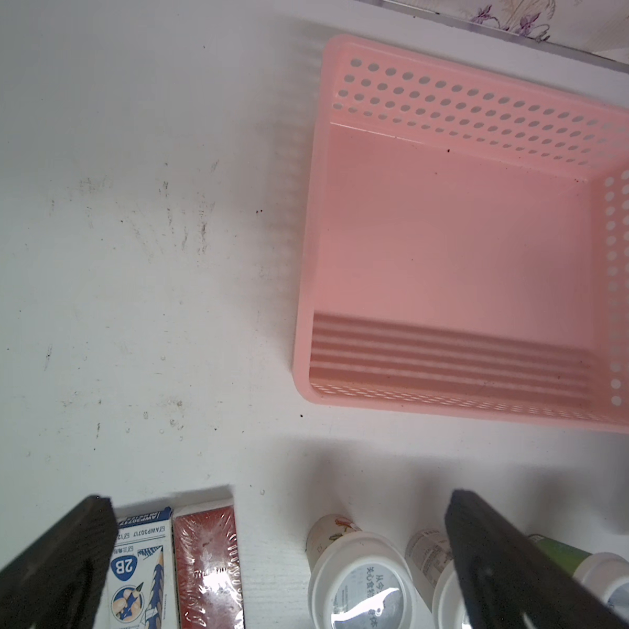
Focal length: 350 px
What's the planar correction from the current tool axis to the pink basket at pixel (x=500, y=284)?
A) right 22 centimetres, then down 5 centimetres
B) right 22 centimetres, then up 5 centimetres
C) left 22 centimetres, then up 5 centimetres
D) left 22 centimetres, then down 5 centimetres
A) right 22 centimetres, then down 5 centimetres
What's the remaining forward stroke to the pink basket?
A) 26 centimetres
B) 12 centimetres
A) 26 centimetres
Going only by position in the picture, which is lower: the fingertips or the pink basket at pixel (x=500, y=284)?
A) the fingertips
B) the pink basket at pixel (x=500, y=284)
A) the fingertips
